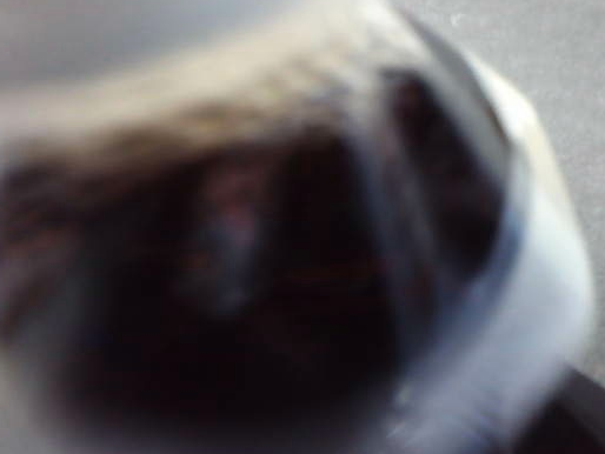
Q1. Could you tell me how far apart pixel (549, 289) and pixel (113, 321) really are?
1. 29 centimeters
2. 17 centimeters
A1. 2

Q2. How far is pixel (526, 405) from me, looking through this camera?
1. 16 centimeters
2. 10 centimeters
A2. 2

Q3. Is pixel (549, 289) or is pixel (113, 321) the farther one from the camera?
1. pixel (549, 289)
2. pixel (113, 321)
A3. 1

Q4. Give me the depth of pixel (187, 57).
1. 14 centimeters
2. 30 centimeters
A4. 2

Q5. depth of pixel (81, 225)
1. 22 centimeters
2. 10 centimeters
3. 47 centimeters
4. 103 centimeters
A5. 1

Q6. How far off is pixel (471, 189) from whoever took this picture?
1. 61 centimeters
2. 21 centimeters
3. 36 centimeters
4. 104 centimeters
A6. 2

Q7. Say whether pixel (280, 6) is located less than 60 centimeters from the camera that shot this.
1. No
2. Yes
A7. 2

